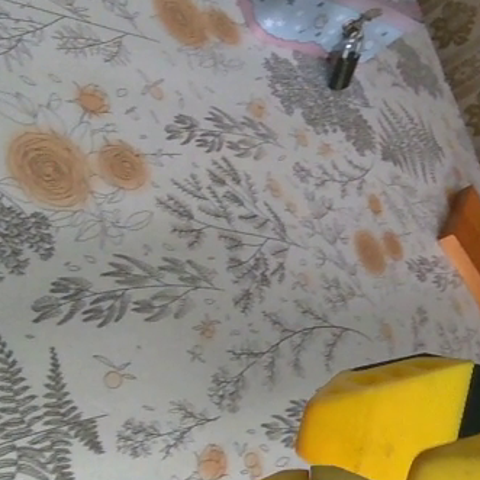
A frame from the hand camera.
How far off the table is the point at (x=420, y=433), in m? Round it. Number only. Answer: 0.14
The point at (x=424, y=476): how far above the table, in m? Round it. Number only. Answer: 0.17
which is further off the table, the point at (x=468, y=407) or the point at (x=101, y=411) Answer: point at (x=468, y=407)
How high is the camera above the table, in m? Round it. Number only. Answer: 0.23
